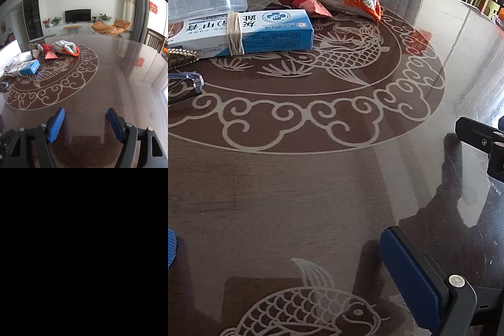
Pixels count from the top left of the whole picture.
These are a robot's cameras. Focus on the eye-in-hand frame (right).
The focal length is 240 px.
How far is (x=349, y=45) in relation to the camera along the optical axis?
0.762 feet

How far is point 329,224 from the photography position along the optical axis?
5.23 inches

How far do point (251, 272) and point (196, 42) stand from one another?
182 mm

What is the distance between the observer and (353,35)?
24.8 centimetres

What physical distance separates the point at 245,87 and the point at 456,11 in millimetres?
574

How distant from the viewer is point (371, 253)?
13.0cm

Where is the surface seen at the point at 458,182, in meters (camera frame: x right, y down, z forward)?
(0.095, 0.011, 0.172)

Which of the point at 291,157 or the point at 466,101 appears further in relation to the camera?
the point at 466,101

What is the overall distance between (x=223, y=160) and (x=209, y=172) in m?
0.012

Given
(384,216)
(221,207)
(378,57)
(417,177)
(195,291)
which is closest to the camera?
(195,291)

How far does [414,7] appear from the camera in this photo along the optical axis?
37.3 centimetres

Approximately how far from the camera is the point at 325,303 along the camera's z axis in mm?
111

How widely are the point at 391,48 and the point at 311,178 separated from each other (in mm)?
192

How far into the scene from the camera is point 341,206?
13.9 centimetres

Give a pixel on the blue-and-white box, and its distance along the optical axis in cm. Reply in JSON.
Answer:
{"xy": [233, 35], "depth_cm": 16.7}

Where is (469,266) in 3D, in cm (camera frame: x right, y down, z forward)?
(9.5, 6.5, 13.9)

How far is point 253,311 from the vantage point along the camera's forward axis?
100 millimetres

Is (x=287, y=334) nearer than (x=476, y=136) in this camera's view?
Yes
